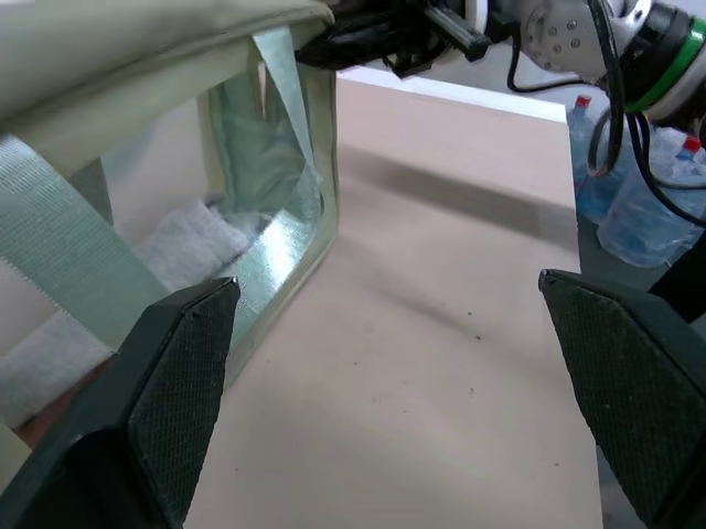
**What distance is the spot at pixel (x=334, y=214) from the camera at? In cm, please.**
31.0 cm

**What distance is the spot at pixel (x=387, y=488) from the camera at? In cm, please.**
18.3 cm

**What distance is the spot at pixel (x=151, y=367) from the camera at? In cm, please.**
6.3 cm

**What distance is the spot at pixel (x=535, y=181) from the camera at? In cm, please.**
42.3 cm

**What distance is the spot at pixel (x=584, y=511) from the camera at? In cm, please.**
18.3 cm

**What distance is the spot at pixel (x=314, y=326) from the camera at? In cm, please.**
25.1 cm

